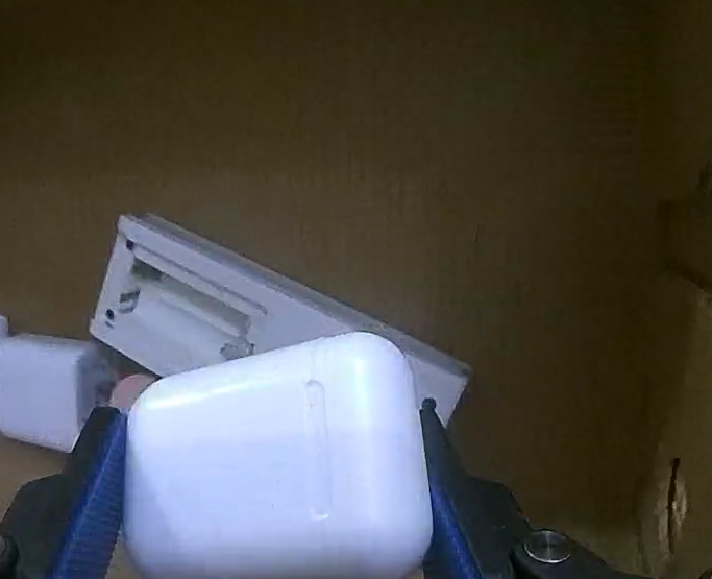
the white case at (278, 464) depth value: 3.9 inches
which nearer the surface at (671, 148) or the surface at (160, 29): the surface at (671, 148)
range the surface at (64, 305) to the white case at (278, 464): 6.5 inches
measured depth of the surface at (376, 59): 7.3 inches
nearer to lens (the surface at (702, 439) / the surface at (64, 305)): the surface at (702, 439)
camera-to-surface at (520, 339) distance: 7.2 inches
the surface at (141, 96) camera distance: 8.3 inches
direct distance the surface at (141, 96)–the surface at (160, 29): 1.0 inches
